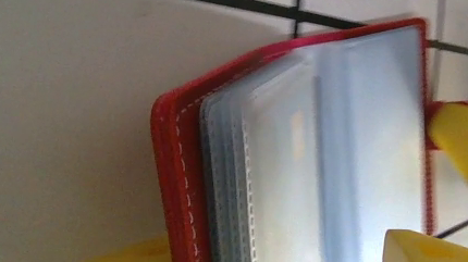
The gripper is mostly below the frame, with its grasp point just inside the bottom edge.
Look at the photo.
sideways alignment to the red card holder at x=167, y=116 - 2 cm to the left
